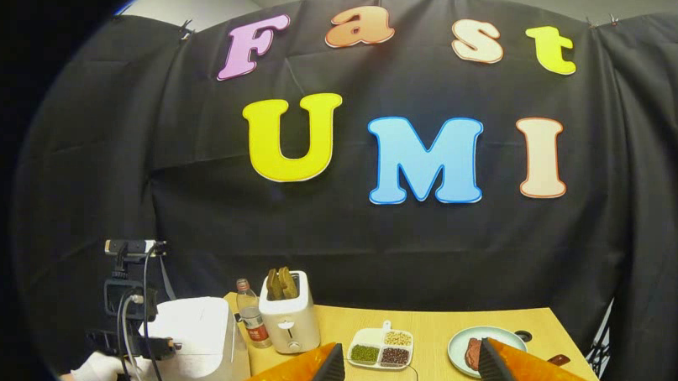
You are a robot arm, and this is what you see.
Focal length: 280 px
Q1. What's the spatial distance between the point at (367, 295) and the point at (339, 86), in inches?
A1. Somewhere around 30.9 in.

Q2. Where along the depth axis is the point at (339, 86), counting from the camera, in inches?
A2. I'd say 32.1 in.

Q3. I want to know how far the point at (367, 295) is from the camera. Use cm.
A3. The point at (367, 295) sits about 83.3 cm away.

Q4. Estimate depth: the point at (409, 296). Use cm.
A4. It's roughly 80.1 cm from the lens.

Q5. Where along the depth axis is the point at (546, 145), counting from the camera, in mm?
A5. Depth: 679 mm.

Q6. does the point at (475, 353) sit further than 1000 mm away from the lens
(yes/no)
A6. no

